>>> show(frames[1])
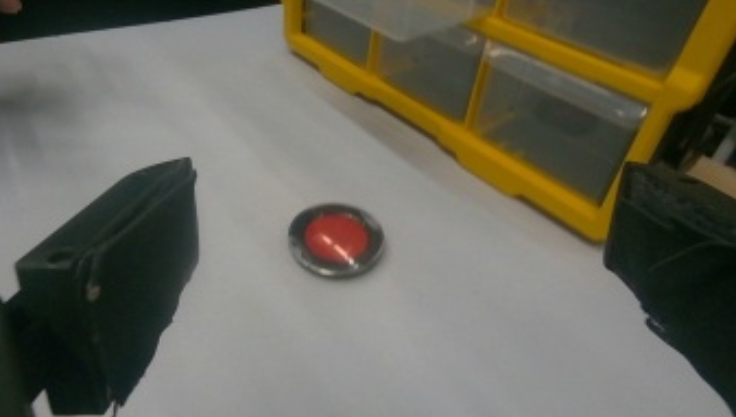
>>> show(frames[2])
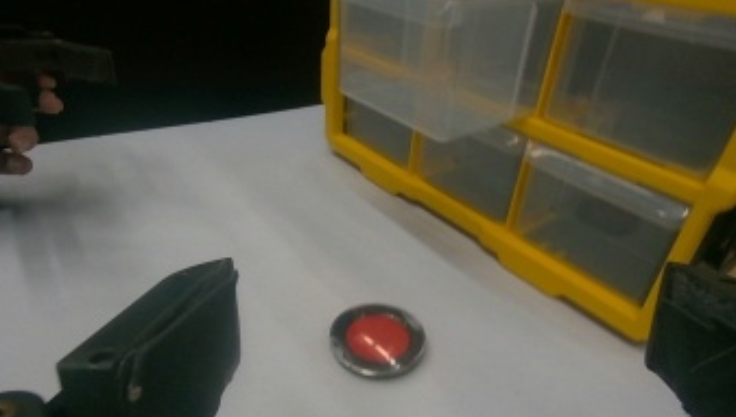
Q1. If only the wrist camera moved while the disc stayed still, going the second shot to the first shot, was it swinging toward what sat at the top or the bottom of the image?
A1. the bottom

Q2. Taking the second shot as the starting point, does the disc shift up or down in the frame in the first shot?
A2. up

